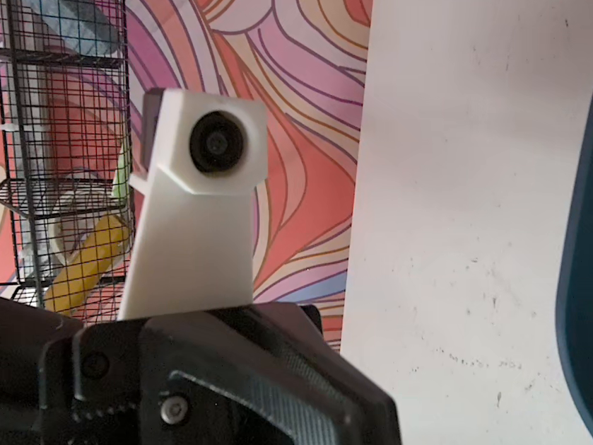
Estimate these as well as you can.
**Question:** From where this photo was taken, how far away is the point at (469, 332)? In cm, please.
**Answer:** 35.5

**Question:** Tell me how much more distant the point at (46, 137) is than the point at (505, 182). In cm, please.
**Answer:** 20.5

**Question:** distance from camera to the point at (421, 117)? In cm, please.
**Answer:** 43.2

